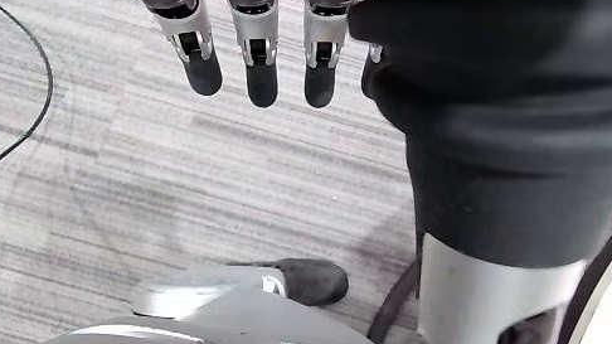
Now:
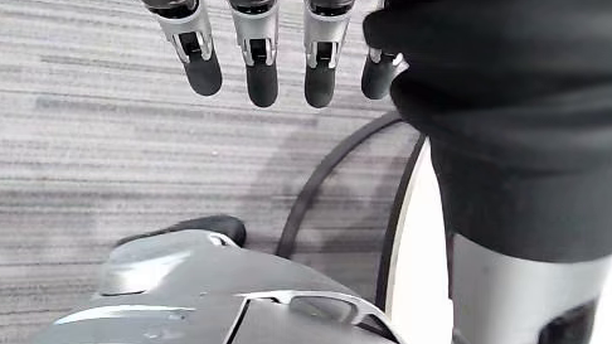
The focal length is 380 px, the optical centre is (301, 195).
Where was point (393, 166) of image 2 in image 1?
hidden
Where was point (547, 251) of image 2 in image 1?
on the gripper
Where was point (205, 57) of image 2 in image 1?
on the gripper
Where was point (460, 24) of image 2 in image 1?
on the gripper
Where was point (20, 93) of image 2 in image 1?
[183, 109]
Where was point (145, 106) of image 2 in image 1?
[282, 140]
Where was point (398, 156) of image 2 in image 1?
hidden
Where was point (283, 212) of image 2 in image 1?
[392, 276]
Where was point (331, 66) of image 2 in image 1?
on the gripper
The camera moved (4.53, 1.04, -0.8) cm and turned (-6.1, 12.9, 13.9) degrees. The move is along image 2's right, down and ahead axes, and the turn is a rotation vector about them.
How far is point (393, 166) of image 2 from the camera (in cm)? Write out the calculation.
In image 1: hidden, so can't triangulate
Depth ≈ 65.7 cm
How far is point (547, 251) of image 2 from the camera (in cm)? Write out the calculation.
In image 1: it moves with the camera, so can't triangulate
Depth ≈ 6.1 cm
